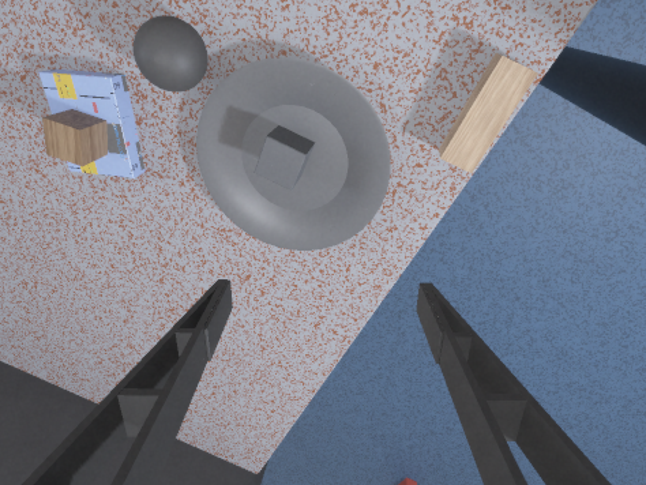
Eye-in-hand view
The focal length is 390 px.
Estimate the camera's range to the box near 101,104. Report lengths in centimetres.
36.3 centimetres
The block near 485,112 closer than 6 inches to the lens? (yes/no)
No
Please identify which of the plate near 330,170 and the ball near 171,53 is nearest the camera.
The ball
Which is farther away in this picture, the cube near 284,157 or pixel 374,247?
Pixel 374,247
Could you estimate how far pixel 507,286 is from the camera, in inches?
57.9 inches
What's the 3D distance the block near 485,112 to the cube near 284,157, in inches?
6.5 inches
